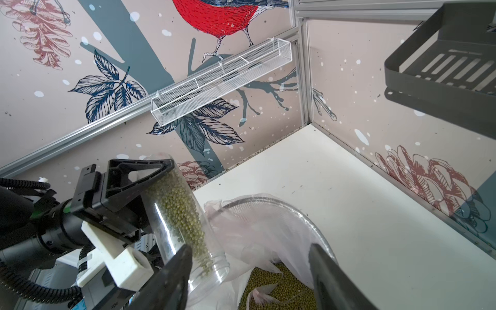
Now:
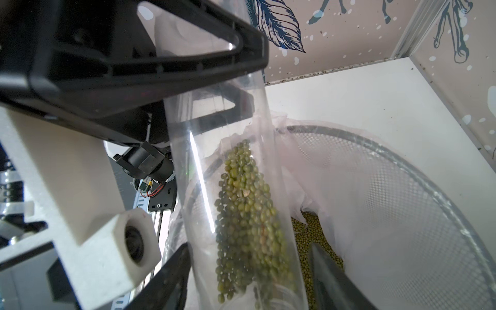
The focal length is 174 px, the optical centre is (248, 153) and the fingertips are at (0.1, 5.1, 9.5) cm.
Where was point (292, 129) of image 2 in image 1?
[227, 206]
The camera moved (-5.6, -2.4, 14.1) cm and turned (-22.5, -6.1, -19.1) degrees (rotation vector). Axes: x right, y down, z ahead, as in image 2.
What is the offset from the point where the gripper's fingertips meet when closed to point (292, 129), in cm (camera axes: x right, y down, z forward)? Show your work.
In image 1: (227, 206)
Lens distortion: small
Corrected for the turn = (227, 206) rotated by (22.5, 6.1, 19.1) degrees = (242, 131)
Parallax in x = 242 − 292 = -50 px
Pixels from centre = 242 − 248 = -6 px
Depth = (focal length × move right − pixels from centre × move ahead) / parallax = (174 × (-5.6) − (-6) × 14.1) / (-50) = (-974.4 − (-84.6)) / (-50) = -889.8 / (-50) = 17.8 cm
Right of the camera ≈ 4.4 cm
Down from the camera ≈ -2.3 cm
Offset = (right, down, depth) − fingertips = (4.4, -2.3, 17.8) − (0.1, 5.1, 9.5) = (4.3, -7.4, 8.3) cm
Between the fingers? no
